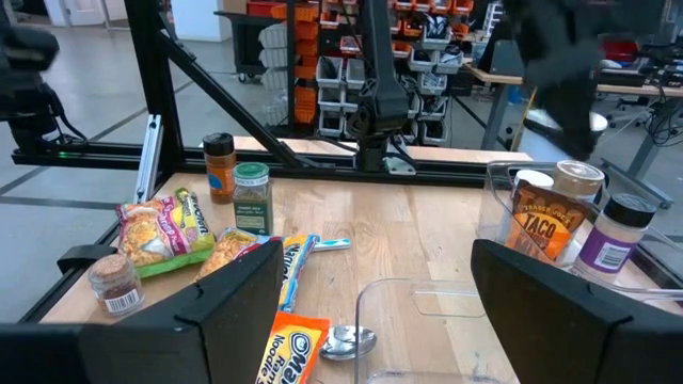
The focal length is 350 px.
In the wrist camera image, what side-to-side and up-down translation aligns the tool tip with the spice jar near <114, 278>? I need it in inches. Roughly is fine. Return JSON. Count right and up as positive.
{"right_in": -9, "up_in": -6}
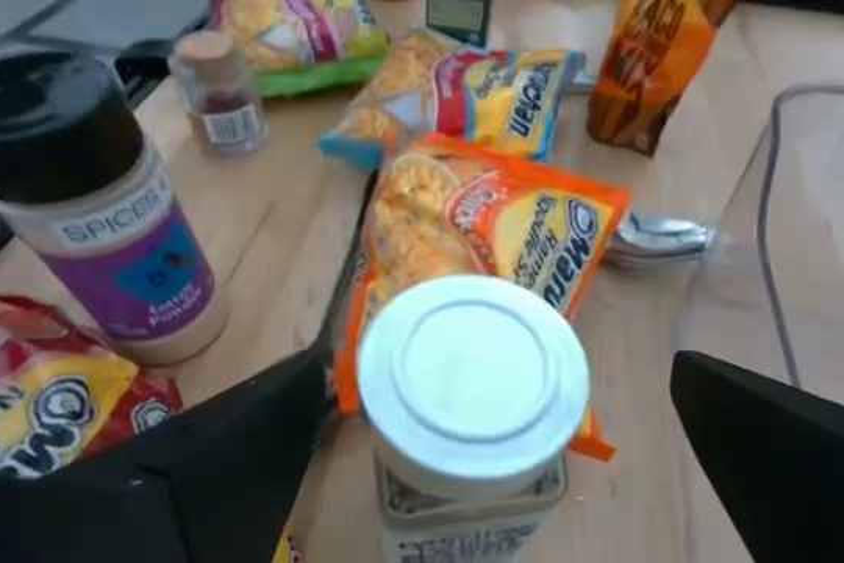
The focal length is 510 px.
In the wrist camera image, what side-to-side and up-down translation aligns the tool tip with the yellow snack packet near <450, 88>? I need it in inches. Roughly is fine. Return JSON. Use signs: + is right and up.
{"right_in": 0, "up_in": 2}
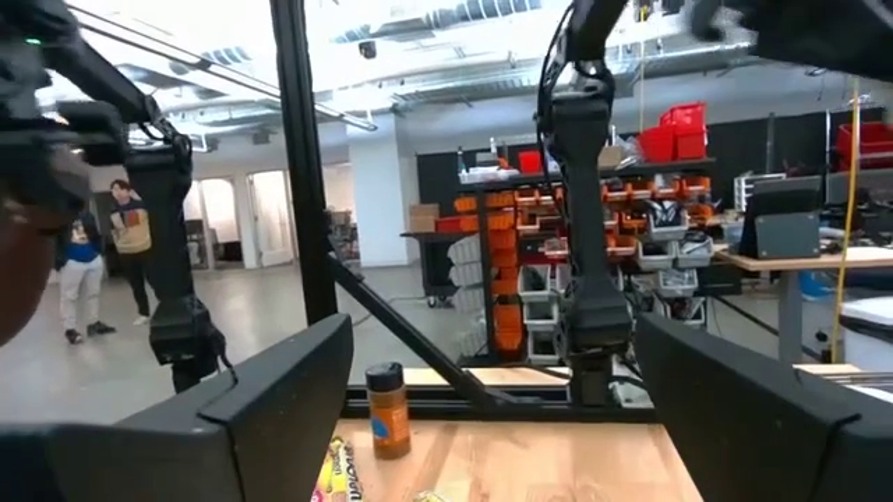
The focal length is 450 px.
In the wrist camera image, what side-to-side and up-down translation aligns the tool tip with the black lid near <383, 374>? I need it in inches. Roughly is fine. Return JSON. Use signs: + is right and up.
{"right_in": -3, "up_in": -10}
